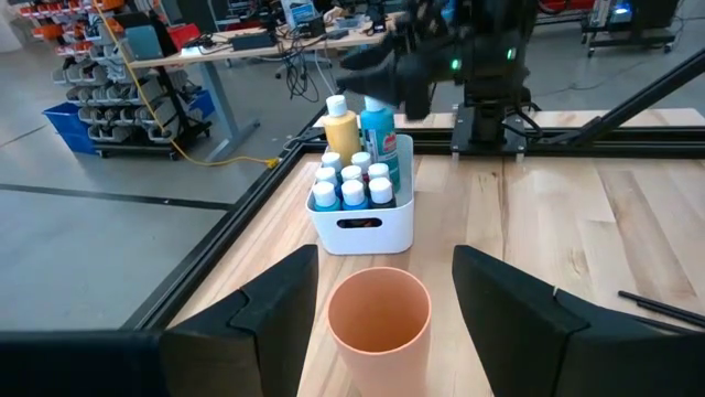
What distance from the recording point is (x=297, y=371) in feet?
0.277

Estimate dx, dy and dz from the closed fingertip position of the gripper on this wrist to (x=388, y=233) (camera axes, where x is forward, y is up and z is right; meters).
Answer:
(0.341, -0.021, 0.031)

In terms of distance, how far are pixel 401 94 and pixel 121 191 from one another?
109.03 inches

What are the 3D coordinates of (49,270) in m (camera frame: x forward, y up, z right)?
(1.925, -0.377, -1.674)

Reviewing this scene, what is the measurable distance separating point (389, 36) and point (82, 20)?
9.360 ft

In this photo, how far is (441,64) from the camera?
399mm

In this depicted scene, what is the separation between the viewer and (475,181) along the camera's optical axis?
1.908 feet

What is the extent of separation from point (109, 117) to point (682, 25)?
17.025ft

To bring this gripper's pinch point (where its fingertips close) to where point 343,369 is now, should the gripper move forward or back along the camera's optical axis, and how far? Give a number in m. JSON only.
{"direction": "forward", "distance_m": 0.250}

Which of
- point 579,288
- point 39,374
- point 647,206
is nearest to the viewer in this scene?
point 39,374

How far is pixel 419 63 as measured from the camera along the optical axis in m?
0.355

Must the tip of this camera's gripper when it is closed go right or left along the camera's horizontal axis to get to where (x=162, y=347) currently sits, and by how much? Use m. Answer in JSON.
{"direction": "left", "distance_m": 0.030}

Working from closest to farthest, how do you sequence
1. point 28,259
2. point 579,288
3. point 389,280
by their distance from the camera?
point 389,280, point 579,288, point 28,259

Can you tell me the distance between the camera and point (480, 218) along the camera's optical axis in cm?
50.8

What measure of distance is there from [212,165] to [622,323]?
282.0cm

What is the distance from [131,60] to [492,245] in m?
2.620

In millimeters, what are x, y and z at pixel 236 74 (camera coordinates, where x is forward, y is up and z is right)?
(4533, 1623, -1522)

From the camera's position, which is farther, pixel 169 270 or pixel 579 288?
pixel 169 270

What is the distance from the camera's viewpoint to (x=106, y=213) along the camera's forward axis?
2321 mm

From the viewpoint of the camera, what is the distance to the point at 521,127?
0.641 metres

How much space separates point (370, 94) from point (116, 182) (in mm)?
2901

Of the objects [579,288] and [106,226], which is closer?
[579,288]

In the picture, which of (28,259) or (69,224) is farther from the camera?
(69,224)

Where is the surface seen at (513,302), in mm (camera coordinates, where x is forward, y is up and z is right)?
(72, -21, 32)

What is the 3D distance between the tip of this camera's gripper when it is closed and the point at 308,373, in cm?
30.2

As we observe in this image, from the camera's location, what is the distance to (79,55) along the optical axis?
101.07 inches

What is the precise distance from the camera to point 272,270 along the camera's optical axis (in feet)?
0.285
